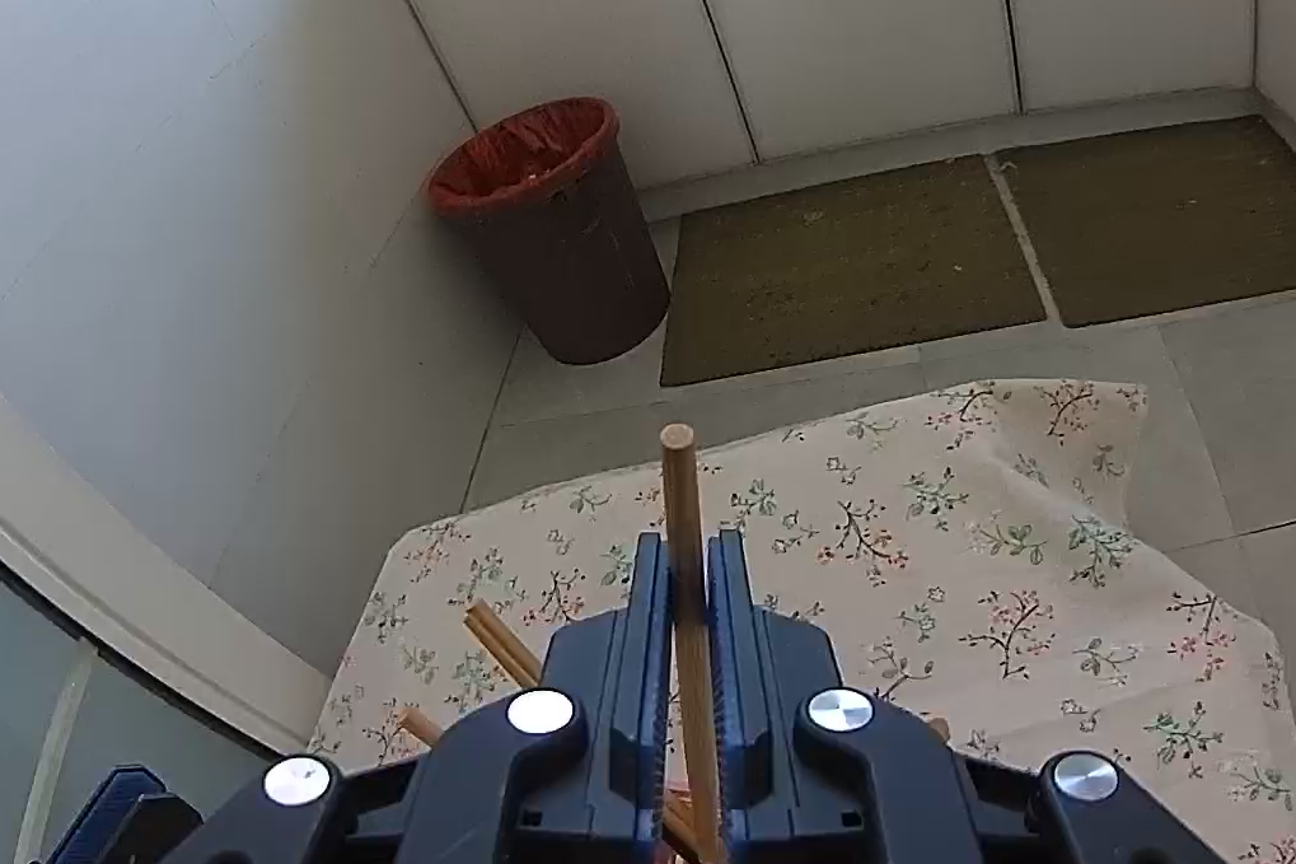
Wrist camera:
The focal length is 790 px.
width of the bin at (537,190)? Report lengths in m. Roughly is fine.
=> Maybe 0.22 metres.
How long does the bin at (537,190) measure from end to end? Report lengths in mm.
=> Approximately 363 millimetres.
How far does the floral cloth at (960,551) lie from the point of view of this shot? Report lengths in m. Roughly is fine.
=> 0.43 metres from the camera.
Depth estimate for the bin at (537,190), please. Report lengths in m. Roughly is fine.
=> The bin at (537,190) sits about 0.87 metres away.
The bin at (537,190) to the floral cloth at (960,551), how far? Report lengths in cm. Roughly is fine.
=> 63 centimetres or so.
